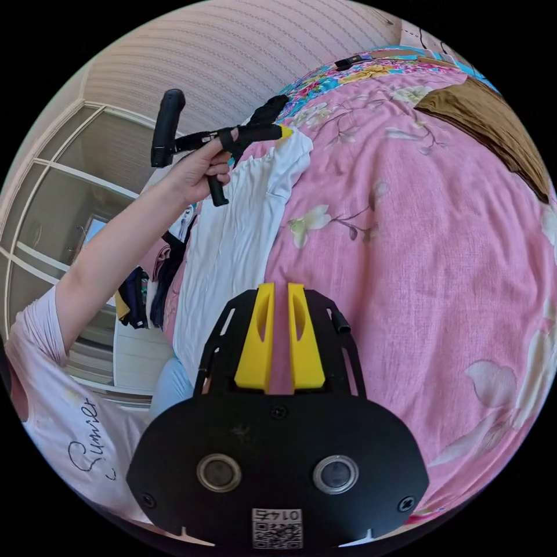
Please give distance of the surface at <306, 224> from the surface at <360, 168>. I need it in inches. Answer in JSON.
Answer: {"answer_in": 3.8}
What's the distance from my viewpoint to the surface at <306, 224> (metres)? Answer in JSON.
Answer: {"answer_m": 0.179}
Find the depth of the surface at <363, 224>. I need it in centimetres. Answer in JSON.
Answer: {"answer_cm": 13.5}
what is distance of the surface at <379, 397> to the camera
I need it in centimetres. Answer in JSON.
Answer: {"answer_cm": 8.0}
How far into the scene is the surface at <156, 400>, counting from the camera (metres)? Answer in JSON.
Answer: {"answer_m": 0.401}
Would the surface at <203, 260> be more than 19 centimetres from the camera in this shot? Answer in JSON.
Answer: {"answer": true}
